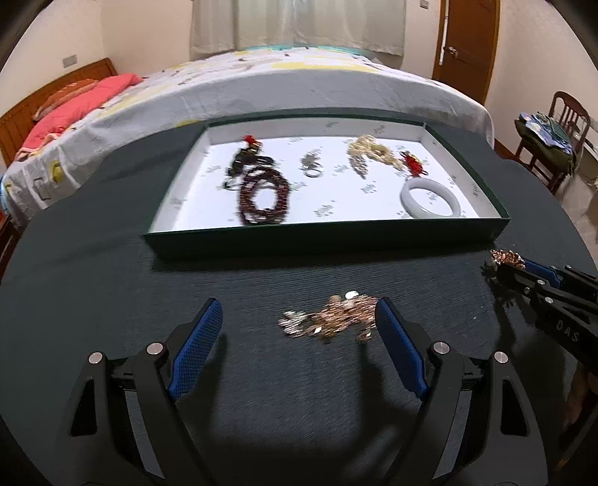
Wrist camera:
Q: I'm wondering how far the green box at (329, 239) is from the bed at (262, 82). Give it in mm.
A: 422 mm.
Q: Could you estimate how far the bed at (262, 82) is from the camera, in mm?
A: 397 mm.
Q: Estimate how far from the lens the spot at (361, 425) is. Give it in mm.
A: 96 mm.
